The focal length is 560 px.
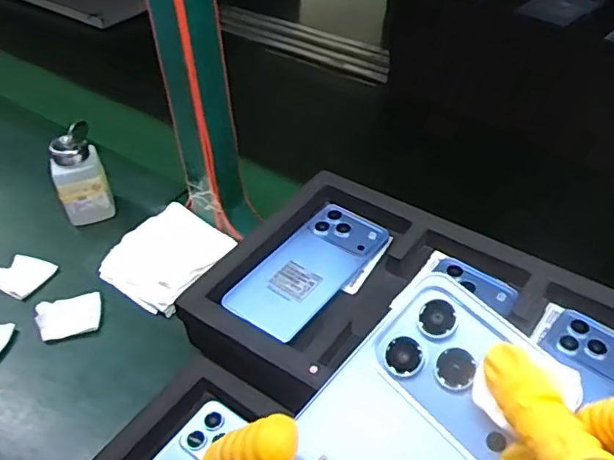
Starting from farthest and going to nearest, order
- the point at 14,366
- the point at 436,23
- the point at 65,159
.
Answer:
the point at 436,23, the point at 65,159, the point at 14,366

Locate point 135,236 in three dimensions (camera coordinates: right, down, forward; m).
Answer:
(-0.194, 0.007, 0.635)

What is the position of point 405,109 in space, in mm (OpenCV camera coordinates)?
(147, -180, 825)

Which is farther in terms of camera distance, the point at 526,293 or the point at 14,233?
the point at 14,233

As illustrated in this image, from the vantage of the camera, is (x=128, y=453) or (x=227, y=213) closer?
(x=128, y=453)

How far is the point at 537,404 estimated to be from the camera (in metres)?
0.173

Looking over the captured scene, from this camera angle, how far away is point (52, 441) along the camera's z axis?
0.480m

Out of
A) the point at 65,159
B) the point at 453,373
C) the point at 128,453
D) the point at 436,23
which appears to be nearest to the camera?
the point at 453,373

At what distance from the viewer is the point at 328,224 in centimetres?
54.2

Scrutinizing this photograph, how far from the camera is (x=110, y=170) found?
684mm

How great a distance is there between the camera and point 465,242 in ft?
1.737

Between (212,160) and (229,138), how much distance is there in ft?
0.099

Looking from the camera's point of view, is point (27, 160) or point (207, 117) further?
point (27, 160)

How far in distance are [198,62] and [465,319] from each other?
1.247 feet

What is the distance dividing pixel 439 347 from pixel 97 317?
1.447ft

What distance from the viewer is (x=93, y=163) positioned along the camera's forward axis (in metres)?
0.633

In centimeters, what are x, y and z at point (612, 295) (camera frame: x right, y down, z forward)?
(26.0, 5.6, 46.5)

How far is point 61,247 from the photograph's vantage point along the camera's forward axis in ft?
2.089

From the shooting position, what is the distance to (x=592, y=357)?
428 mm

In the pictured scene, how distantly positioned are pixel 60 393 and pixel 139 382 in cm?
7.1

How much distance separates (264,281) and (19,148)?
548 mm

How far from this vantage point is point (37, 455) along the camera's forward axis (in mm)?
470

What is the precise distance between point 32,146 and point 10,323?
1.272 ft
